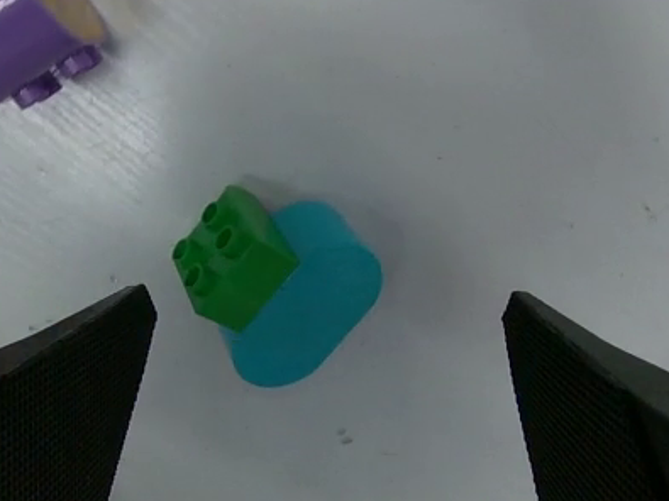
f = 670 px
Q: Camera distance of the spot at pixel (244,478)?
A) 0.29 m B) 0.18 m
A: A
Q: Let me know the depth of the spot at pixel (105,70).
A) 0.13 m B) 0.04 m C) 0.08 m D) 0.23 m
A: D
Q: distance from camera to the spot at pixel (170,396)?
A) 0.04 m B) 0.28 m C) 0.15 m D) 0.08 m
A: B
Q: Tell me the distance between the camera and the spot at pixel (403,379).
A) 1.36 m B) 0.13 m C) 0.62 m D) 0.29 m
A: D
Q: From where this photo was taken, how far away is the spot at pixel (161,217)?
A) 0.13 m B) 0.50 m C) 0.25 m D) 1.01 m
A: C
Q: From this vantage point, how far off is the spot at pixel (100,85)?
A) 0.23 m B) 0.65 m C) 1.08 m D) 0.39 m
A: A
